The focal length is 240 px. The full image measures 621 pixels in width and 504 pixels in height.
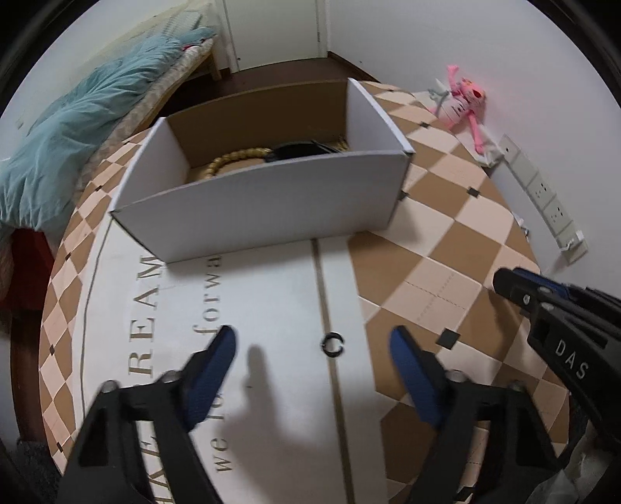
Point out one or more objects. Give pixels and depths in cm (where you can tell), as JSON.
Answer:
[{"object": "small black ring", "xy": [331, 344]}, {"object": "white cardboard box", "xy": [268, 201], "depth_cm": 12.8}, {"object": "wooden bead bracelet", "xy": [233, 158]}, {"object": "black band", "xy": [298, 149]}]

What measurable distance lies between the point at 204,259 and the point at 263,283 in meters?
0.053

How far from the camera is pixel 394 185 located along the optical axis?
129mm

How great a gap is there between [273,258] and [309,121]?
13.7 centimetres

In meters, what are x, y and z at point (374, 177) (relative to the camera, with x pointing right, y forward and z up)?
(0.035, 0.122, 0.047)

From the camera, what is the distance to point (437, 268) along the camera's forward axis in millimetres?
153

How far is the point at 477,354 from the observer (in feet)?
0.400

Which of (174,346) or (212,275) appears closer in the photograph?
(174,346)

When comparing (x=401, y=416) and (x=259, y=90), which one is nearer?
(x=401, y=416)

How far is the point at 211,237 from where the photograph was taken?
14.8cm

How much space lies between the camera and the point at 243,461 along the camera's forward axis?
0.334 feet

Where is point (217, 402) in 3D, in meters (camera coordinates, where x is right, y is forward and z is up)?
(-0.057, 0.120, -0.085)

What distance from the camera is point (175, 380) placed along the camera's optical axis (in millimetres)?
66

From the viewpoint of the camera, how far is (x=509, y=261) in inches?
5.88

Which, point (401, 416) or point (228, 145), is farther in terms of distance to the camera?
point (228, 145)

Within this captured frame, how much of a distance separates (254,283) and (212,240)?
41 millimetres

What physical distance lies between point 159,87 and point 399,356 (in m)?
1.009

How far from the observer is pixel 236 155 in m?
0.211
